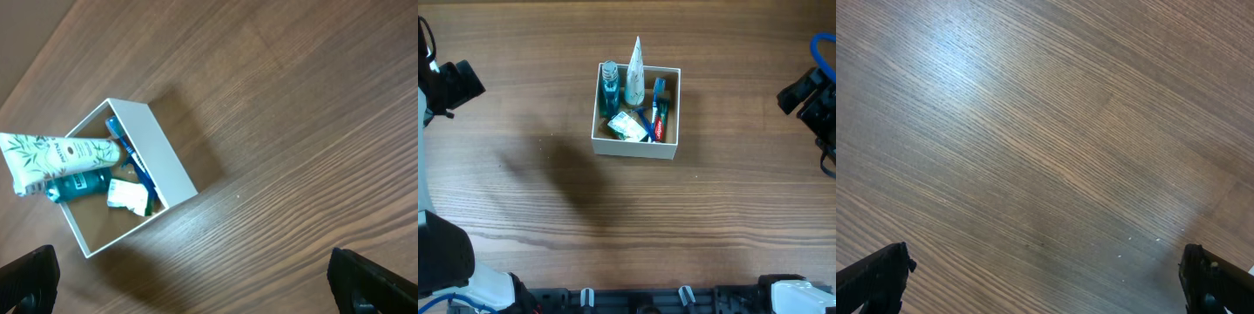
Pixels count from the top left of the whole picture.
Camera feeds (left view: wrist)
Measured from the camera, the box at x=170, y=159 is 45.9 centimeters away.
For the point at x=128, y=300 versus the point at x=359, y=251, closer to the camera is the point at x=359, y=251.
In the comparison between the point at x=394, y=181 and the point at x=244, y=58, the closer to the camera is the point at x=394, y=181.
For the boards at x=316, y=131 versus the point at x=99, y=28, the deeper object is the point at x=99, y=28.
